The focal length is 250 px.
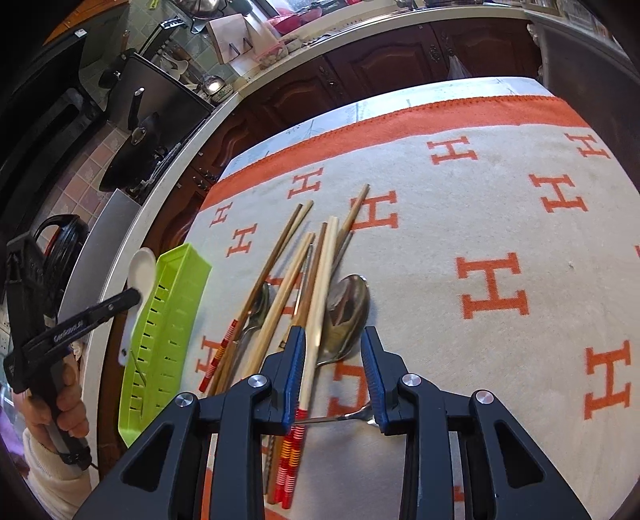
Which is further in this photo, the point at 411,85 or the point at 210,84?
the point at 210,84

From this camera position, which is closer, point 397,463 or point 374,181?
point 397,463

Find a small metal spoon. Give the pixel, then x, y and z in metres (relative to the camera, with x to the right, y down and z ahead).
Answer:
(348, 416), at (0.011, 0.092, 0.141)

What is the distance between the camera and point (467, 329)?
0.441 ft

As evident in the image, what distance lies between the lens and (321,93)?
0.693m

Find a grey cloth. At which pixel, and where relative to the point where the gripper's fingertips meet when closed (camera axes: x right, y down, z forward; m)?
(499, 208), offset (0.132, -0.089, 0.026)

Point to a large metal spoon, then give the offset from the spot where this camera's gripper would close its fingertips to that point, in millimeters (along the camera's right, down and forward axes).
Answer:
(345, 312), offset (8, -12, 33)

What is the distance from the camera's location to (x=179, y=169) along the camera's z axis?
1.651ft

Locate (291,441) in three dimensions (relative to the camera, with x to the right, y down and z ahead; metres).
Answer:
(-0.028, 0.118, 0.143)

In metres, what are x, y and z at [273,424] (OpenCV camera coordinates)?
(-0.018, 0.047, 0.065)

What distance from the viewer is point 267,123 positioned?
827 mm

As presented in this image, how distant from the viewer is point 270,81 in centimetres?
65.3

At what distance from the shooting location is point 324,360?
167 millimetres

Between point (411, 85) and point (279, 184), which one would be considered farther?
point (411, 85)

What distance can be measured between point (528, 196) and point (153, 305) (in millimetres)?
488

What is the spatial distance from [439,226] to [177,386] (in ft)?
1.089

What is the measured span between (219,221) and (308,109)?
0.668 metres

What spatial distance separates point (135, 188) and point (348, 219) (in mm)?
657

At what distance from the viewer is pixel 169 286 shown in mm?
344

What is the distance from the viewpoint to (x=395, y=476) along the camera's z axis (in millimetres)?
110
